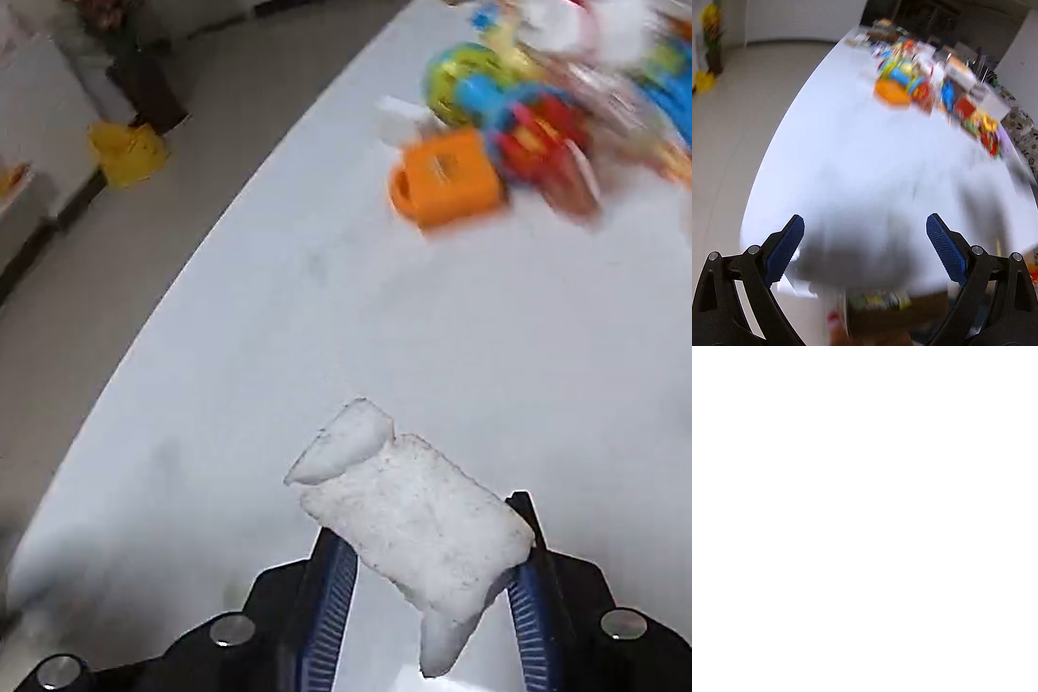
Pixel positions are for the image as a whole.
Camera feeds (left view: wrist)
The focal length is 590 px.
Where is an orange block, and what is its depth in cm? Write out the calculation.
Pixel: (450, 181)
Opposite edges: (393, 205), (489, 161)
Apparent span = sqrt((489 - 393)**2 + (205 - 161)**2) = 106 px
True span ~ 6.6 cm
Distance from the camera = focal length * true span / apparent span = 590 * 6.6 / 106 = 36.7 cm
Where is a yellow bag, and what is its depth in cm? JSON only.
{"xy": [129, 152], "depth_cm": 221.7}
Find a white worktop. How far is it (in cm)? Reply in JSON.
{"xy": [617, 363], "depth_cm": 27.0}
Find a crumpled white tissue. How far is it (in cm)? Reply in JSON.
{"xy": [416, 526], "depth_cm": 10.8}
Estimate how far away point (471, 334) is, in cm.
30.4
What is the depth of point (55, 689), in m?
0.061
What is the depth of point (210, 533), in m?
0.277
